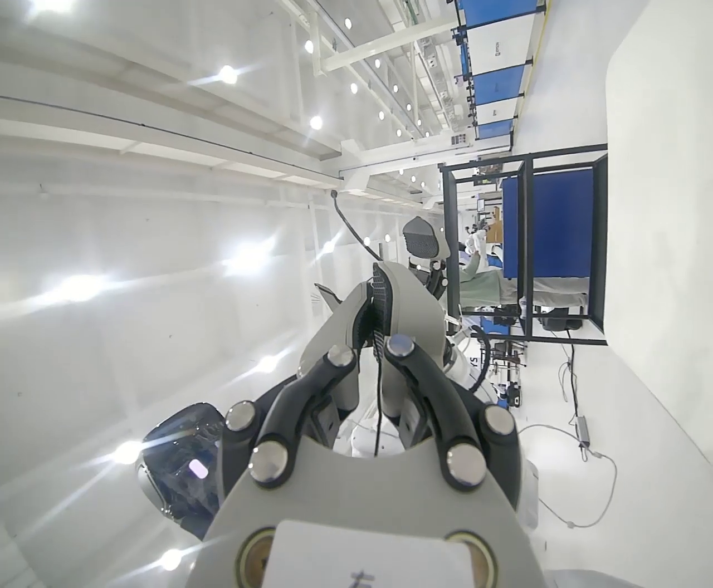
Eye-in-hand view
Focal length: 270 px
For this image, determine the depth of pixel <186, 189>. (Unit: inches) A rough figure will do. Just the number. 124
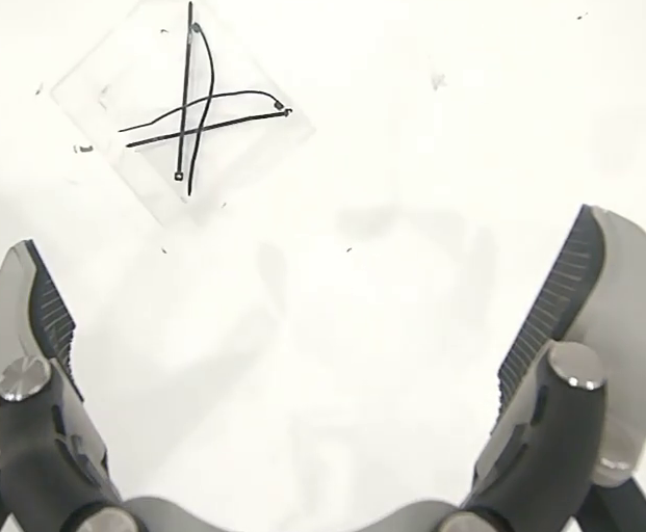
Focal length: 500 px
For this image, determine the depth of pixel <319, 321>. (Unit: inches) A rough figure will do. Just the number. 12
